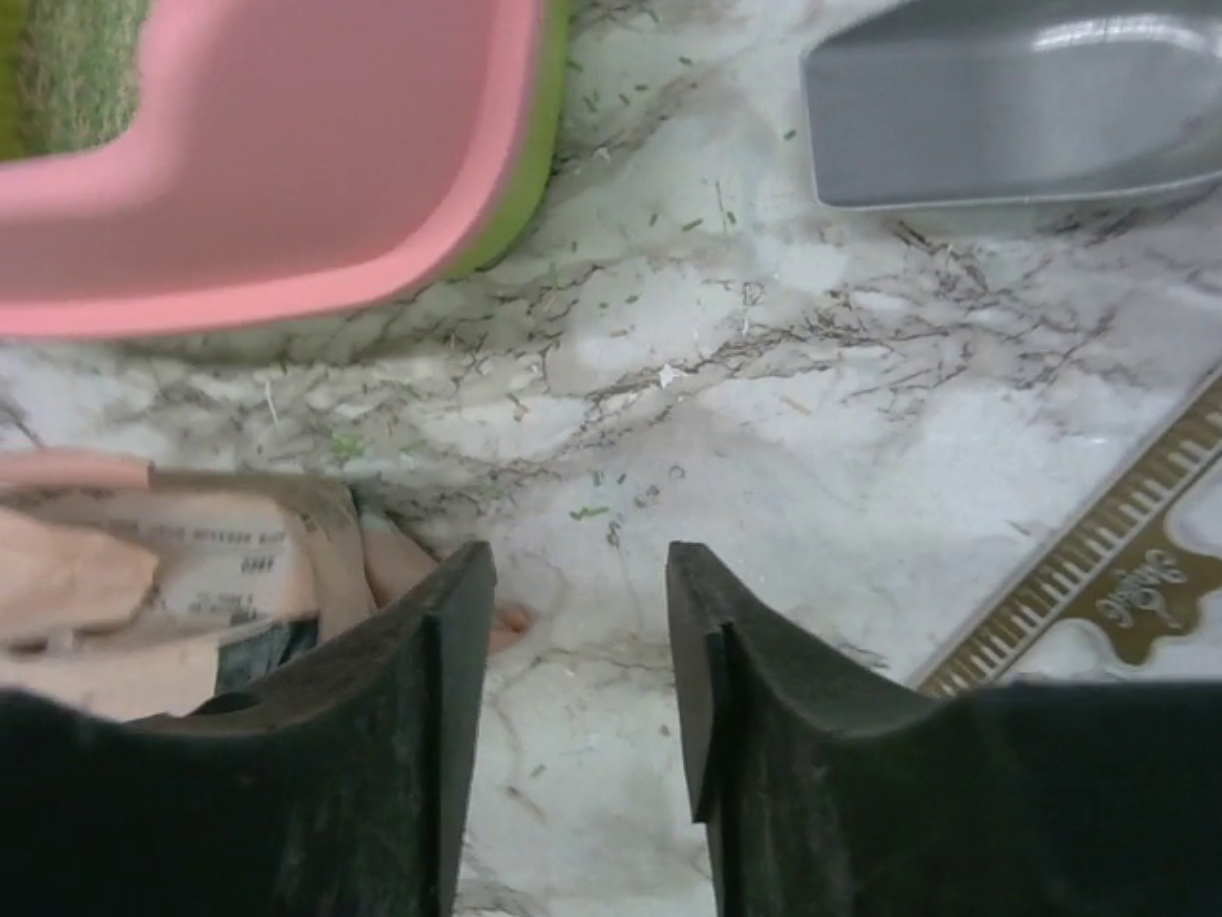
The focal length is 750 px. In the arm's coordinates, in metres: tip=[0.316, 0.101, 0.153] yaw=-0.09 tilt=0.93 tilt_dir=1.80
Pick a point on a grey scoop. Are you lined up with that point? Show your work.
Grey scoop: pixel (1011, 106)
Going straight down, the gripper lands at: (736, 504)
Gap right in the image ≈ 0.093 m
Gap up in the image ≈ 0.132 m
Image right, in the arm's axes = (cos(yaw), sin(yaw)) = (cos(-0.09), sin(-0.09)) = (0.996, -0.090)
Image up, in the arm's axes = (-sin(yaw), cos(yaw)) = (0.090, 0.996)
Move = gap right × image right + gap up × image up = 0.093 × (0.996, -0.090) + 0.132 × (0.090, 0.996) = (0.105, 0.123) m
Target = tip + move = (0.316, 0.101) + (0.105, 0.123) = (0.421, 0.224) m
Length of the move = √(0.105² + 0.123²) = 0.162 m
Lined up (within 0.02 m)? 0.162 ≥ 0.02, so no
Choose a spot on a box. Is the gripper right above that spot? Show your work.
Box: pixel (287, 172)
Going straight down, the gripper lands at: (736, 504)
Gap right in the image ≈ -0.086 m
Gap up in the image ≈ 0.092 m
Image right, in the arm's axes = (cos(yaw), sin(yaw)) = (cos(-0.09), sin(-0.09)) = (0.996, -0.090)
Image up, in the arm's axes = (-sin(yaw), cos(yaw)) = (0.090, 0.996)
Move = gap right × image right + gap up × image up = -0.086 × (0.996, -0.090) + 0.092 × (0.090, 0.996) = (-0.077, 0.099) m
Target = tip + move = (0.316, 0.101) + (-0.077, 0.099) = (0.239, 0.200) m
Length of the move = √((-0.077)² + 0.099²) = 0.125 m
Lined up (within 0.02 m)? 0.125 ≥ 0.02, so no
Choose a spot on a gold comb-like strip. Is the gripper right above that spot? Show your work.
Gold comb-like strip: pixel (1108, 564)
Going straight down, the gripper lands at: (736, 504)
Gap right in the image ≈ 0.119 m
Gap up in the image ≈ -0.015 m
Image right, in the arm's axes = (cos(yaw), sin(yaw)) = (cos(-0.09), sin(-0.09)) = (0.996, -0.090)
Image up, in the arm's axes = (-sin(yaw), cos(yaw)) = (0.090, 0.996)
Move = gap right × image right + gap up × image up = 0.119 × (0.996, -0.090) + (-0.015) × (0.090, 0.996) = (0.117, -0.026) m
Target = tip + move = (0.316, 0.101) + (0.117, -0.026) = (0.433, 0.075) m
Length of the move = √(0.117² + (-0.026)²) = 0.120 m
Lined up (within 0.02 m)? 0.120 ≥ 0.02, so no
